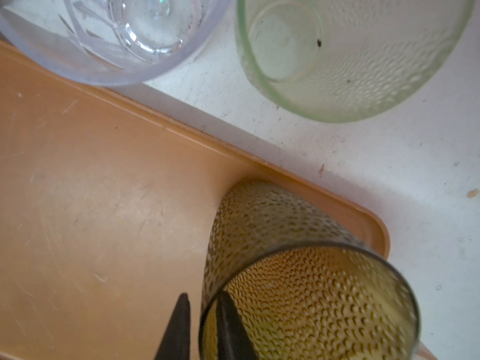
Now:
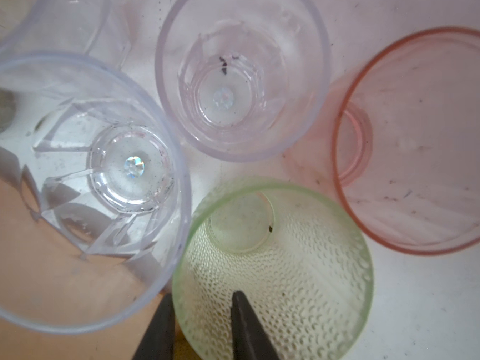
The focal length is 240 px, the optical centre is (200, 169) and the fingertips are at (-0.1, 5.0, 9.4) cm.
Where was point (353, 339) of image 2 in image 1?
[451, 45]
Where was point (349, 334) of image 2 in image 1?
[448, 40]
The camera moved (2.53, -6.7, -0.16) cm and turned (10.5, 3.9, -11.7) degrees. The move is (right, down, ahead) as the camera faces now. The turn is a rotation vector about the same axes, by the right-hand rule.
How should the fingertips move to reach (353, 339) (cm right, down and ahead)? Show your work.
Match in image 1: (451, 45)
Lens distortion: small, but non-square pixels can throw off triangulation
Depth by eye ~ 8.8 cm
Right of the camera ~ 5.7 cm
Down from the camera ~ 5.9 cm
Offset = (right, down, depth) - fingertips = (5.7, 5.9, 8.8) - (-0.1, 5.0, 9.4) = (5.8, 0.9, -0.6) cm
Between the fingers? no
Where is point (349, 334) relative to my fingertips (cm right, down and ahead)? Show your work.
Match in image 1: (448, 40)
Lens distortion: small, but non-square pixels can throw off triangulation
Depth by eye ~ 8.9 cm
Right of the camera ~ 5.6 cm
Down from the camera ~ 5.8 cm
Offset = (right, down, depth) - fingertips = (5.6, 5.8, 8.9) - (-0.1, 5.0, 9.4) = (5.7, 0.8, -0.5) cm
Between the fingers? no
